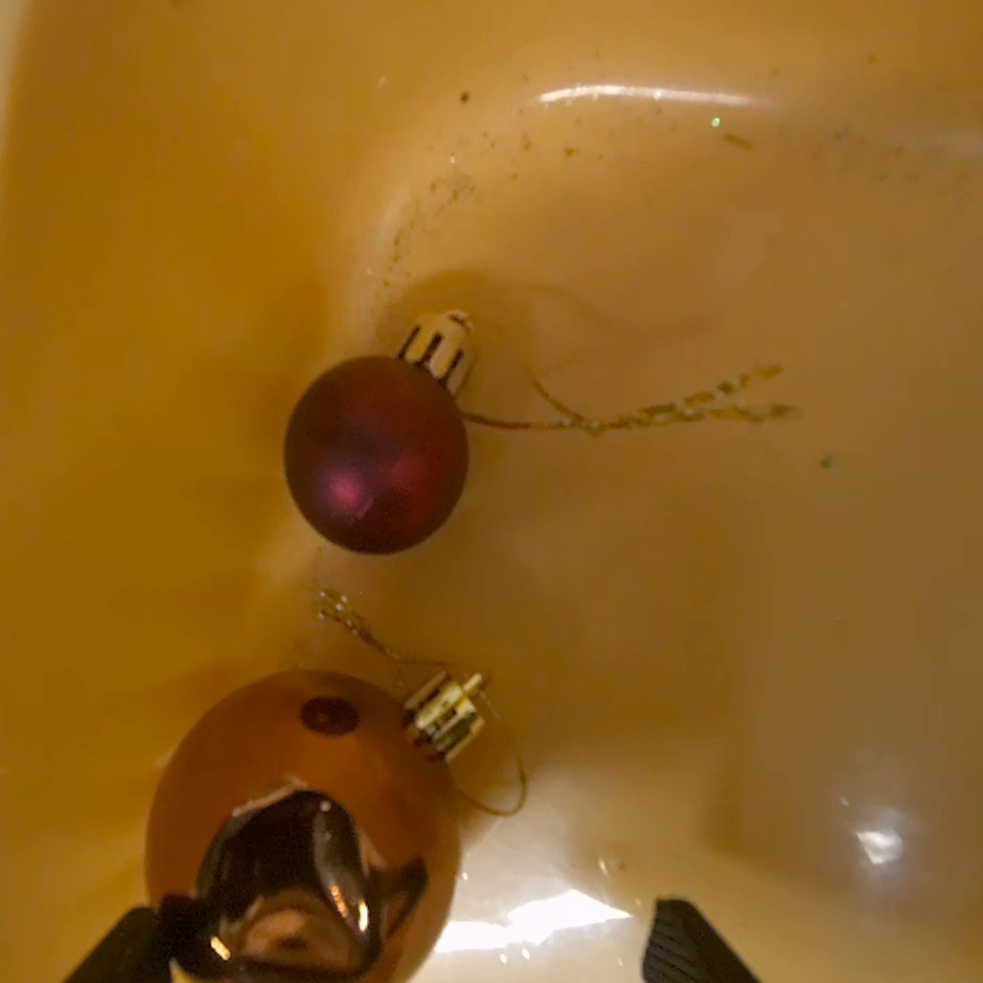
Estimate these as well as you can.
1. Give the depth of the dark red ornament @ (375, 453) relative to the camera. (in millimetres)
100mm
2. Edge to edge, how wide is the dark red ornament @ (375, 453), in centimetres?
2.7cm
